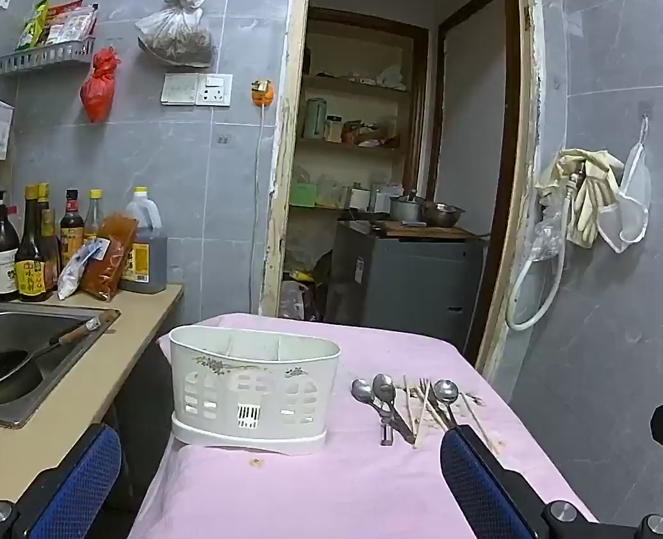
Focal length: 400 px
What's the straight distance from pixel (431, 40) over to pixel (100, 140) (millimeters)?
Answer: 1980 mm
Distance from camera to pixel (73, 340): does it exceed 920 mm? Return a boolean.
Answer: false
Of pixel (431, 40) and pixel (116, 46), which lies nearer to the camera?
Answer: pixel (116, 46)
